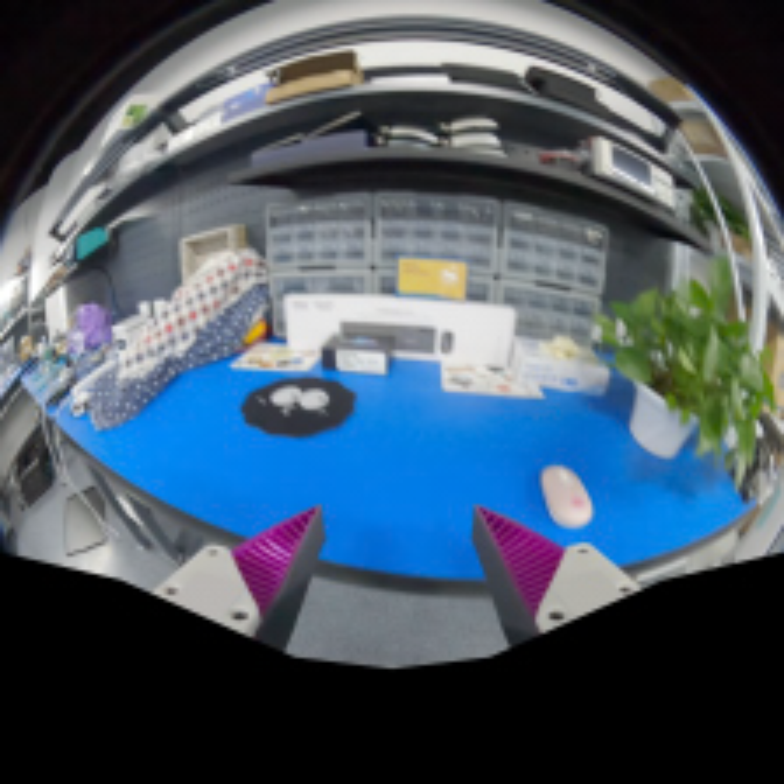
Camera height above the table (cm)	28.1
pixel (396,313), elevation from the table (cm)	10.9
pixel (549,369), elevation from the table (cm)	4.5
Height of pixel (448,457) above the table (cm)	0.0
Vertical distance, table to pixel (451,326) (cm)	9.0
